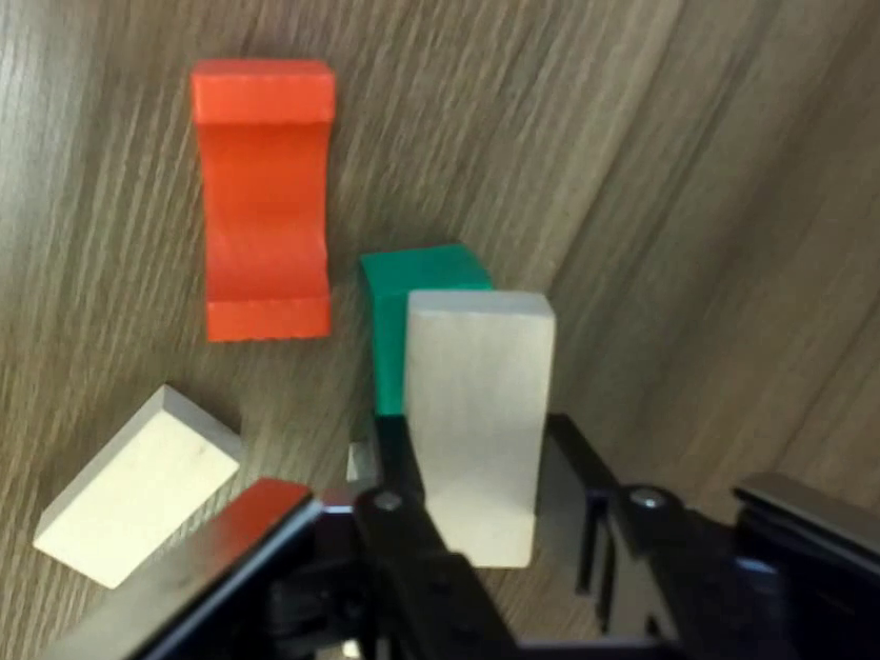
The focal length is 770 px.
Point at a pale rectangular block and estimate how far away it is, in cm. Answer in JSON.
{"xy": [164, 464], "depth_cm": 22.7}
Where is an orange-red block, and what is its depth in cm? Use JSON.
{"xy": [262, 101], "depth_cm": 16.8}
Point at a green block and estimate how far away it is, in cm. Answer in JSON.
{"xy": [431, 266], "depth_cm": 20.1}
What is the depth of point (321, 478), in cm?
25.1
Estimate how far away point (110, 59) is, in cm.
18.4
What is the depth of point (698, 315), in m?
0.24
